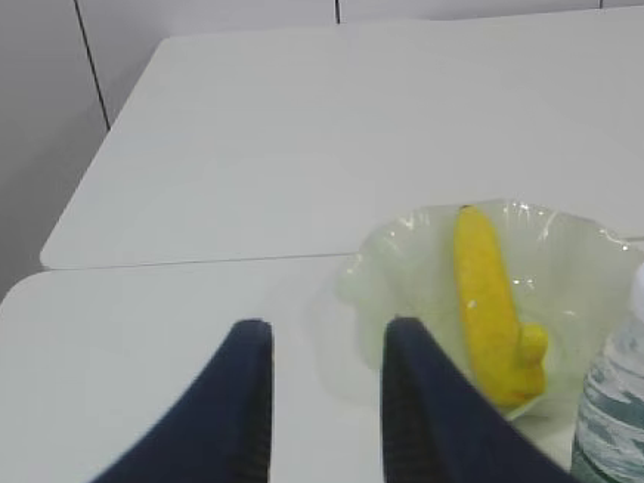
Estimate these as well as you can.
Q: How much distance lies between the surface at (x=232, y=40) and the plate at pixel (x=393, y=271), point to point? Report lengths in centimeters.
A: 66
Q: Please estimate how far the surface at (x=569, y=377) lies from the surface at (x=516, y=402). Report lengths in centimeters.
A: 8
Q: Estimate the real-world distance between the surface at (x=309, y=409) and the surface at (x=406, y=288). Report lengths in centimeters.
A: 12
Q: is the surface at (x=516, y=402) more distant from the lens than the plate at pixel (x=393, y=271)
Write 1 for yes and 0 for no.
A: 0
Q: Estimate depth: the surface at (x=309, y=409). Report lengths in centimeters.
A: 50
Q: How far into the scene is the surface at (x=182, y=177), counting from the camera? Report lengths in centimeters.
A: 76
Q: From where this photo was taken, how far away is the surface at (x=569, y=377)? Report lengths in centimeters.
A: 49
